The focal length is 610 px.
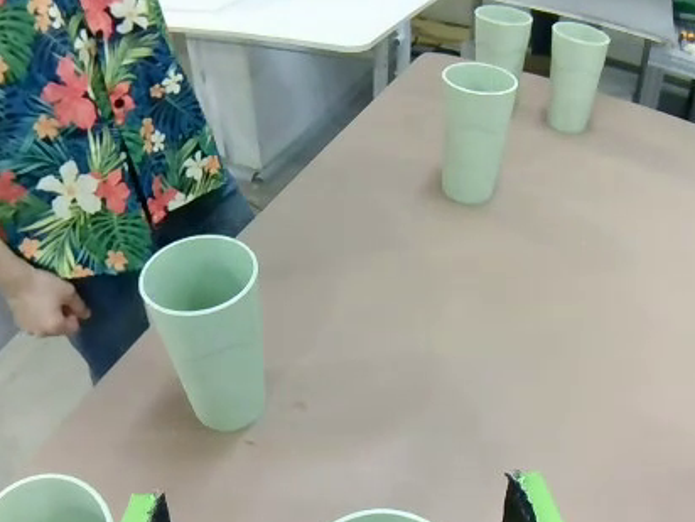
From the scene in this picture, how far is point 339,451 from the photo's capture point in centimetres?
50.6

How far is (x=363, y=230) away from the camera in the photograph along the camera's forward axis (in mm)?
737

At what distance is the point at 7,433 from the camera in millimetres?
1528

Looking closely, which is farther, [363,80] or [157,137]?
[363,80]

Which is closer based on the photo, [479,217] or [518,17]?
[479,217]

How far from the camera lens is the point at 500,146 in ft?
2.37

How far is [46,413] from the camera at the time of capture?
1.59 m

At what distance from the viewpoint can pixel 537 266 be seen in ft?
2.25

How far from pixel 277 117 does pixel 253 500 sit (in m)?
2.21

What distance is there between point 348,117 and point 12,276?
7.954 feet

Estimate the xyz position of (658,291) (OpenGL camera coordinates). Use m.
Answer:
(0.365, -0.029, -0.655)

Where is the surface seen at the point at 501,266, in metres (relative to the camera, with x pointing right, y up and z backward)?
(0.176, -0.004, -0.685)

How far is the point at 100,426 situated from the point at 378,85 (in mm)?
1271

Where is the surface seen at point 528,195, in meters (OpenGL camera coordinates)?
(0.243, 0.090, -0.795)

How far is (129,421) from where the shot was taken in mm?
526

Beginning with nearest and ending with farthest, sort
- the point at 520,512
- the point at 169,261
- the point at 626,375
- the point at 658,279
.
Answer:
the point at 520,512 < the point at 169,261 < the point at 626,375 < the point at 658,279

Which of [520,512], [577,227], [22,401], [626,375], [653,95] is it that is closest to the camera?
[520,512]

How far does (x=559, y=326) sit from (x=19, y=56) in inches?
25.03

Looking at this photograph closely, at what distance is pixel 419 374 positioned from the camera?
1.870ft

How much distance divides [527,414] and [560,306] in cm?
15.3

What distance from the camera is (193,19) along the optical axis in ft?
4.58

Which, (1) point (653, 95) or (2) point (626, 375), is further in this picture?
(1) point (653, 95)

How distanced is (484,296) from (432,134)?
0.35 meters
